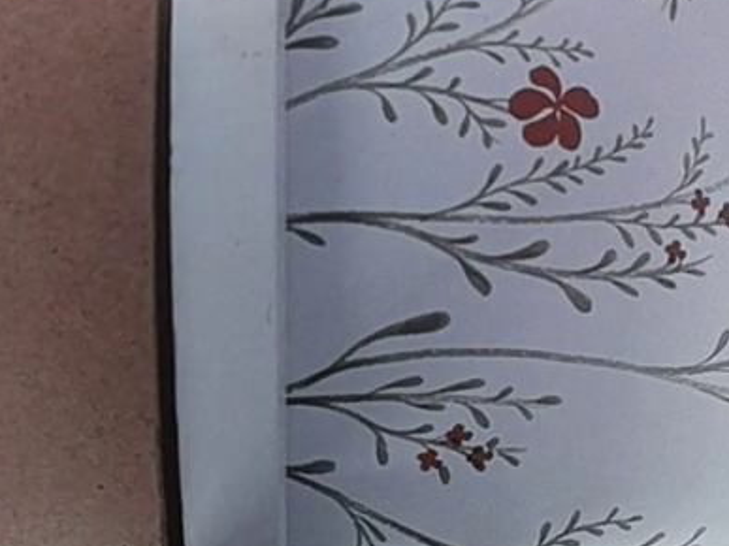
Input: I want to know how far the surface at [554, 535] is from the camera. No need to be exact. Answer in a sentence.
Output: It's 11 centimeters away.
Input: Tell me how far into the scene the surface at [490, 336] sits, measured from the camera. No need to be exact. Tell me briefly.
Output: Depth: 10 centimeters.
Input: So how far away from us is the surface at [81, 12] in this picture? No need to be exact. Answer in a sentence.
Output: That's 9 centimeters.
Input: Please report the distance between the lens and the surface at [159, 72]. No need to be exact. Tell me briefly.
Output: Depth: 9 centimeters.
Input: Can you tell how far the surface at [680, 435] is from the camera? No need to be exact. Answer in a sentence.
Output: The depth is 11 centimeters.
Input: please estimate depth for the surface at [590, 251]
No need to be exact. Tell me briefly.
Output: Close to 10 centimeters.
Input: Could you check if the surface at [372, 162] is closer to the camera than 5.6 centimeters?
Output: No.
